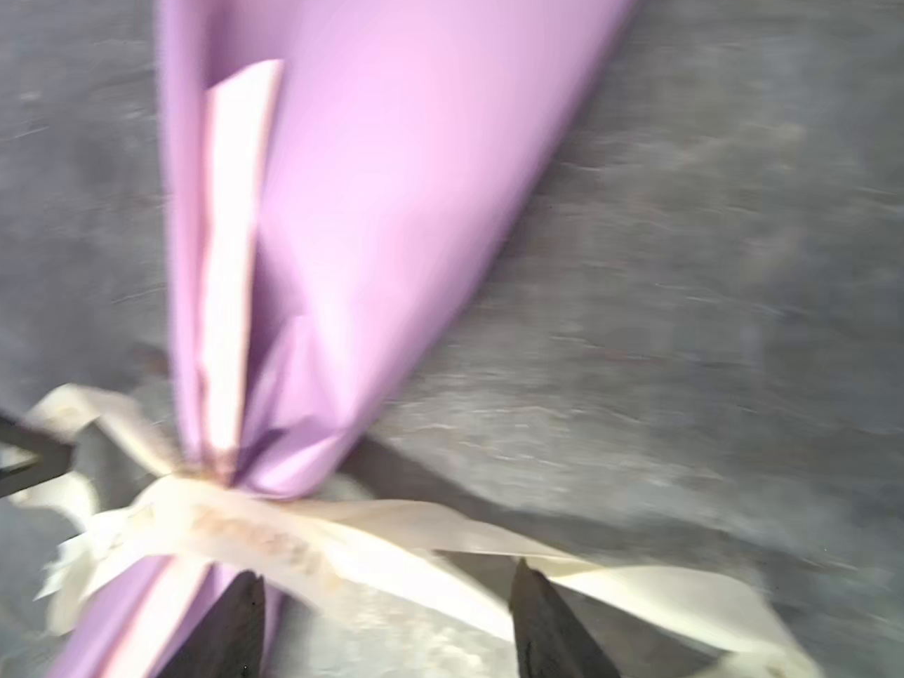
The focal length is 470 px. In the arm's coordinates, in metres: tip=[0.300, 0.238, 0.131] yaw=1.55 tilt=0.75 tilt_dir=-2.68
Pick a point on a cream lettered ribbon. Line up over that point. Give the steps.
Cream lettered ribbon: at (435, 542)
Going straight down, the gripper lands at: (494, 504)
Gap right in the image ≈ -0.021 m
Gap up in the image ≈ -0.012 m
Image right, in the arm's axes = (cos(yaw), sin(yaw)) = (cos(1.55), sin(1.55)) = (0.021, 1.000)
Image up, in the arm's axes = (-sin(yaw), cos(yaw)) = (-1.000, 0.021)
Move = gap right × image right + gap up × image up = -0.021 × (0.021, 1.000) + (-0.012) × (-1.000, 0.021) = (0.012, -0.021) m
Goal = tip + move = (0.300, 0.238) + (0.012, -0.021) = (0.312, 0.217) m
Length of the move = √(0.012² + (-0.021)²) = 0.024 m
Already lined up (within 0.02 m)? 0.024 ≥ 0.02, so no
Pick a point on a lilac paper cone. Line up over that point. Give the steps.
Lilac paper cone: at (400, 177)
Going straight down, the gripper lands at: (494, 504)
Gap right in the image ≈ -0.009 m
Gap up in the image ≈ 0.103 m
Image right, in the arm's axes = (cos(yaw), sin(yaw)) = (cos(1.55), sin(1.55)) = (0.021, 1.000)
Image up, in the arm's axes = (-sin(yaw), cos(yaw)) = (-1.000, 0.021)
Move = gap right × image right + gap up × image up = -0.009 × (0.021, 1.000) + 0.103 × (-1.000, 0.021) = (-0.103, -0.007) m
Goal = tip + move = (0.300, 0.238) + (-0.103, -0.007) = (0.197, 0.231) m
Length of the move = √((-0.103)² + (-0.007)²) = 0.103 m
Already lined up (within 0.02 m)? 0.103 ≥ 0.02, so no
